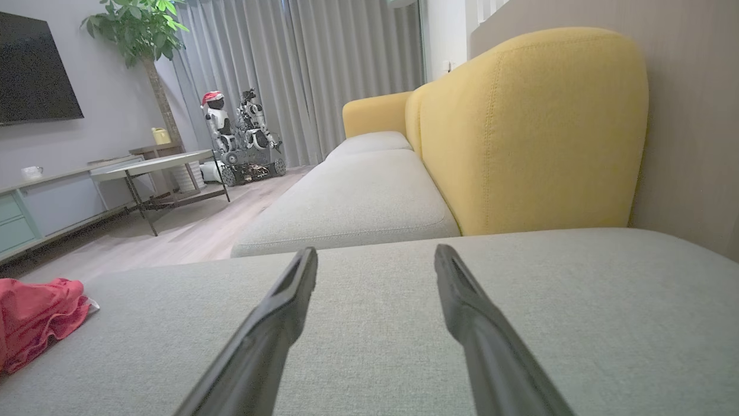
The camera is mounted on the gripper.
How much distance separates the camera from the point at x=75, y=203, in cm? Format: JSON -> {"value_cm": 197}
How much distance separates the camera from the point at x=70, y=304, in cm? Format: JSON -> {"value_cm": 39}
How much distance separates the camera from the point at x=508, y=32, in cm? Format: JSON -> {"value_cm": 115}
